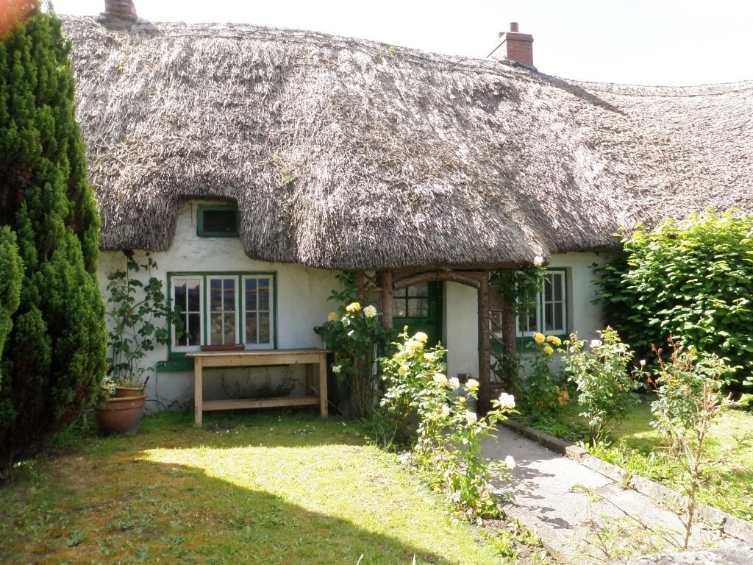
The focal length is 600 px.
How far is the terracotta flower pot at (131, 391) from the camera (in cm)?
652.7
